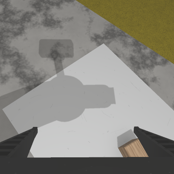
Input: Where's the block relative to the claw, left or right?
Output: right
Input: How much farther forward along the gripper's pointing direction is the block than the fingertips? In cm, please.
Output: 7.5 cm
Input: Need the vertical delta between the gripper's pointing axis and the block in gripper coordinates. In cm, please.
Output: down: 7.4 cm
